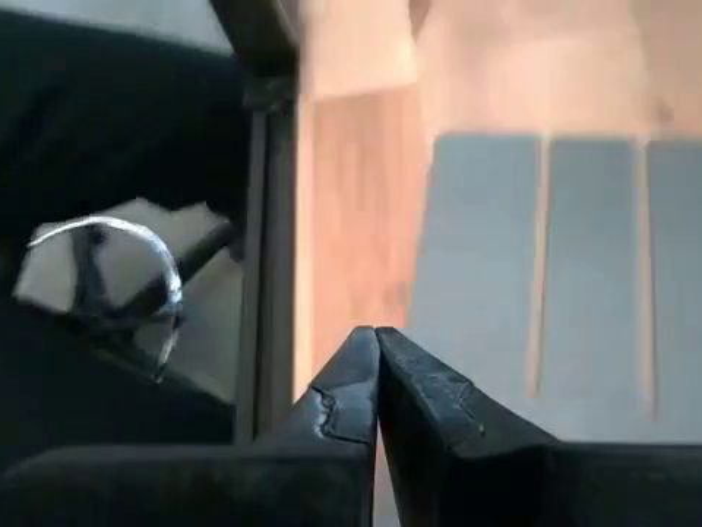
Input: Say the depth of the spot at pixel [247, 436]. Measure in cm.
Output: approximately 15.0 centimeters
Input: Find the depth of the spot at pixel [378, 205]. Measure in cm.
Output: approximately 17.8 centimeters
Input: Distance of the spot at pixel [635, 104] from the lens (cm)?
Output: approximately 17.8 centimeters
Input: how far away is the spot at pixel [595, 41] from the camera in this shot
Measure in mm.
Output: approximately 192 millimeters
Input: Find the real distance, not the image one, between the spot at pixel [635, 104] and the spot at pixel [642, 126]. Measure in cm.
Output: approximately 1.0 centimeters
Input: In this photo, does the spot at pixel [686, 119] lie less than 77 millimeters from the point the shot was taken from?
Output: no
